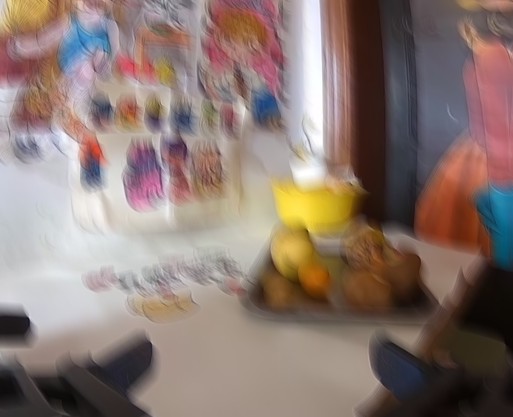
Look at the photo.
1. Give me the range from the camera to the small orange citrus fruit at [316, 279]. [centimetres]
36.6
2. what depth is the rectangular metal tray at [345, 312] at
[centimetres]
29.1
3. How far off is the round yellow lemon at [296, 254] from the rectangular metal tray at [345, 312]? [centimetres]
13.5
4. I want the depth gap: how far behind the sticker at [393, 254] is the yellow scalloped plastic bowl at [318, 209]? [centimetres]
33.6
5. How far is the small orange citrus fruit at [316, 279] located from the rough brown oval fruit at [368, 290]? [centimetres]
7.6
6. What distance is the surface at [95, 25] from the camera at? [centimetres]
48.0
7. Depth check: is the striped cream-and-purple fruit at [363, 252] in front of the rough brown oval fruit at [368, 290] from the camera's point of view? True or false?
false
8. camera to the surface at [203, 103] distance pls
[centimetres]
65.9
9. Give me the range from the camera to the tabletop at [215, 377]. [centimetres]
21.5
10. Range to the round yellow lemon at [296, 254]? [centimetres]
41.7
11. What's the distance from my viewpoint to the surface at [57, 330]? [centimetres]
26.7
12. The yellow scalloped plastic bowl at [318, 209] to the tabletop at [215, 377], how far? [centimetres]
50.7
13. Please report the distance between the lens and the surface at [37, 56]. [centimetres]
41.8
